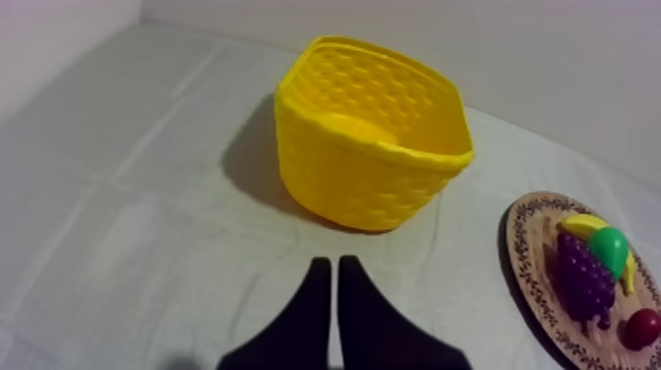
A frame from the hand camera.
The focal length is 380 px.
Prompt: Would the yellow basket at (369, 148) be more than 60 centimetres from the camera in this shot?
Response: No

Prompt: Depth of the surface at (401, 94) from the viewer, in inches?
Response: About 19.5 inches from the camera.

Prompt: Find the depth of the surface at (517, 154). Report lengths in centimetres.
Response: Estimated at 61.4 centimetres.

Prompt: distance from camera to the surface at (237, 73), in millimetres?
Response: About 557 millimetres from the camera.

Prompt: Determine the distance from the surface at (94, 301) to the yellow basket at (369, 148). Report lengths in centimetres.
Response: Just about 25.4 centimetres.

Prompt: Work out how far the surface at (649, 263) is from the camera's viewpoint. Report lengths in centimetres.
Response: Close to 48.9 centimetres.

